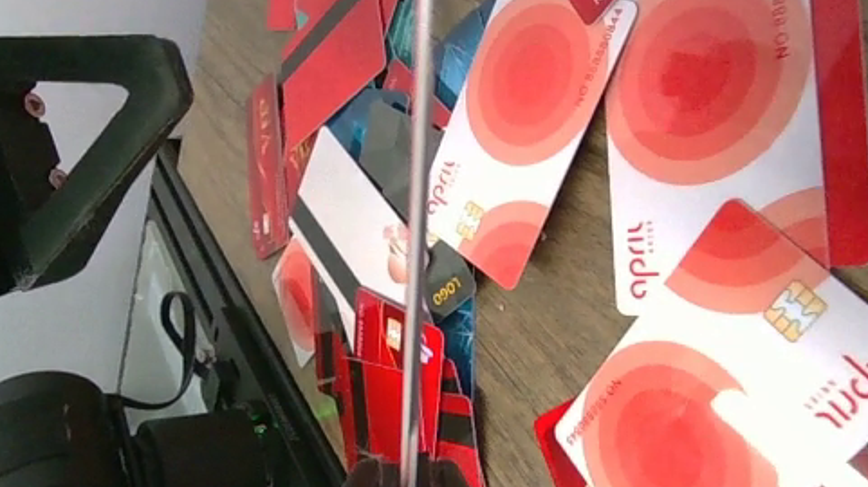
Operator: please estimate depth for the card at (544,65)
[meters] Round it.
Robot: Somewhere near 0.20 m.
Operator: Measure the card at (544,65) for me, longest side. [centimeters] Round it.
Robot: Approximately 8 cm.
